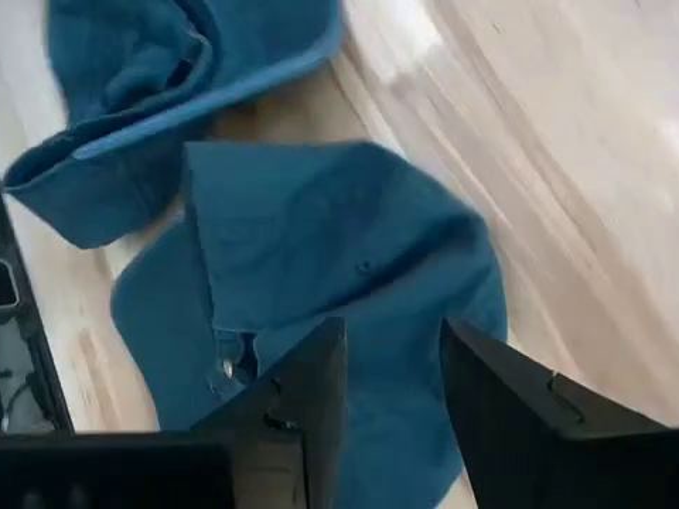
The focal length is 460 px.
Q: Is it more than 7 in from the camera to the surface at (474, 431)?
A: no
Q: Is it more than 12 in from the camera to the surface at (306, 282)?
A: no
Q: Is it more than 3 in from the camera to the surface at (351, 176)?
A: yes
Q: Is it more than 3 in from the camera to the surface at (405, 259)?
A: yes
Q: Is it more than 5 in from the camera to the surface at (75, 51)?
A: yes
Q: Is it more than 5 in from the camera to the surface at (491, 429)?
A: no
